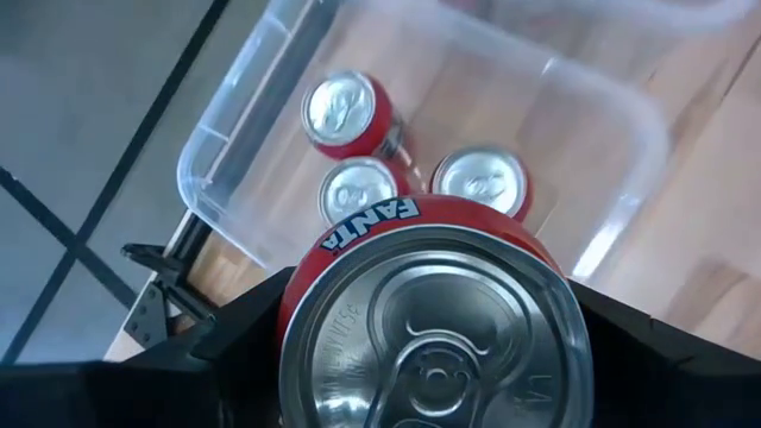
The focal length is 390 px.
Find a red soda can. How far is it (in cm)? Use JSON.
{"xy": [432, 331], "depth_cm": 7.3}
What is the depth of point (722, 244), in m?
0.300
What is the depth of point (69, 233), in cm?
167.8
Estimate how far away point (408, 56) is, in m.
0.387
